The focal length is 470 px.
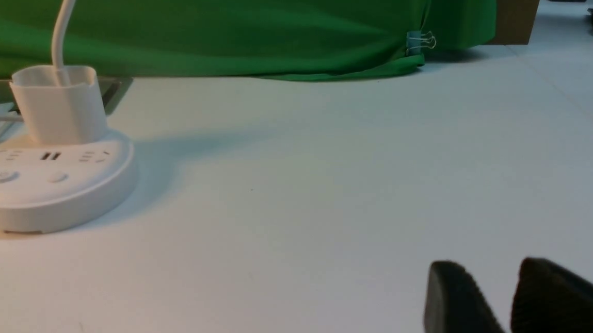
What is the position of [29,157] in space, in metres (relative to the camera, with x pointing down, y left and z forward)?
(-0.008, 0.225, 0.403)

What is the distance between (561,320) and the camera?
0.10 meters

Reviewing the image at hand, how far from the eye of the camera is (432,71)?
0.64 meters

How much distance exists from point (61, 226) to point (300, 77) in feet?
1.16

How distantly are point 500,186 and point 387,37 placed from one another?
0.911 ft

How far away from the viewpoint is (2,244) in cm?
35.8

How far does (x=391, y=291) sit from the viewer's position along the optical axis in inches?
12.38

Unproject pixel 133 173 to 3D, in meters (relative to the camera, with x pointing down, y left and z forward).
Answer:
(0.007, 0.141, 0.411)

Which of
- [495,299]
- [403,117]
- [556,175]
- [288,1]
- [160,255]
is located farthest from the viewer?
[288,1]

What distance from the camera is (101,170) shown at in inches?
15.19

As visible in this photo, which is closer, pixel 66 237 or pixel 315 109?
pixel 66 237

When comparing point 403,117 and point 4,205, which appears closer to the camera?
point 4,205

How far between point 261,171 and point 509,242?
21.9 cm

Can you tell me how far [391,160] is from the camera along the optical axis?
0.46m

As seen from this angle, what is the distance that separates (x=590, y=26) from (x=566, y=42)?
0.13m

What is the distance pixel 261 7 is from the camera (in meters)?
0.59

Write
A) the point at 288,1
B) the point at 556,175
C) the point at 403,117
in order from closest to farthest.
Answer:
the point at 556,175 → the point at 403,117 → the point at 288,1

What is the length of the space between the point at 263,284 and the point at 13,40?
0.50m

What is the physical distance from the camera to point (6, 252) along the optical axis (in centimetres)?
35.0

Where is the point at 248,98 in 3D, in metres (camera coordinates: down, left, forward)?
(-0.084, 0.059, 0.577)

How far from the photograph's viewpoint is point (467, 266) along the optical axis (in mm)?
333

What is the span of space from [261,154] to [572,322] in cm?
38.1

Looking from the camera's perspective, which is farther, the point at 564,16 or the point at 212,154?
the point at 564,16
